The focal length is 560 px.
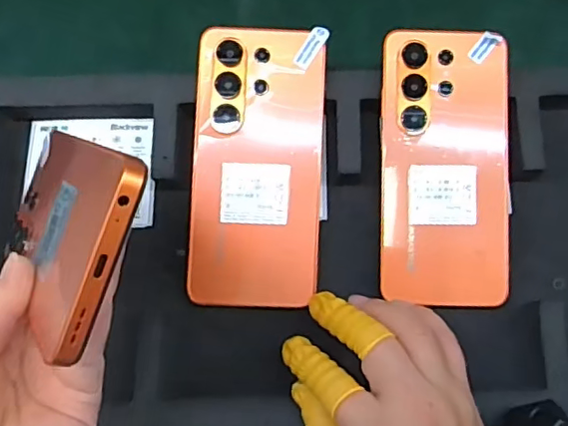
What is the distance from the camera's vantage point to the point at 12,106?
37.7 centimetres

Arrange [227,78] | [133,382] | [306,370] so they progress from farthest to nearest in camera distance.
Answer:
[227,78] → [133,382] → [306,370]

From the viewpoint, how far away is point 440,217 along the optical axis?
333mm

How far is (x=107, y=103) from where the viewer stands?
0.376m

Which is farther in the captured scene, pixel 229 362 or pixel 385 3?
pixel 385 3

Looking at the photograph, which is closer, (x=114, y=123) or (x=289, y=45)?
(x=289, y=45)

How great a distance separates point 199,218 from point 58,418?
14.1 cm

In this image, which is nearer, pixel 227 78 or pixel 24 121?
pixel 227 78

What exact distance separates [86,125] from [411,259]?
0.760ft

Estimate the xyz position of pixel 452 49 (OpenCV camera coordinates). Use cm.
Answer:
(10.7, -10.3, 34.2)

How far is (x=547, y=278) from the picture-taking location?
1.119ft

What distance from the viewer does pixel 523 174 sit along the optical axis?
1.114ft

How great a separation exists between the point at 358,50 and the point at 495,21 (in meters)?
0.105

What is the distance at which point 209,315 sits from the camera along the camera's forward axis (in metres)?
0.338

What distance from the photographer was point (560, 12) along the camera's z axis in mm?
396

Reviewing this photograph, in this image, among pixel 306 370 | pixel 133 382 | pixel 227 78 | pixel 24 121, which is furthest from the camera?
pixel 24 121

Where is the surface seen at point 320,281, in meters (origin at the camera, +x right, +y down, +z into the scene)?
(0.024, 0.042, 0.343)

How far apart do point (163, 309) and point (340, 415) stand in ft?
0.415

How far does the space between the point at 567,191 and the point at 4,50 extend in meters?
0.402

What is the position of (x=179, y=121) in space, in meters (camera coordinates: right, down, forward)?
(-0.064, -0.058, 0.362)

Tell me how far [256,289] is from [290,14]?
20.3 centimetres

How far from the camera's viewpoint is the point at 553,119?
0.359m

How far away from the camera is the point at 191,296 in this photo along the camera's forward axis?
1.118 feet
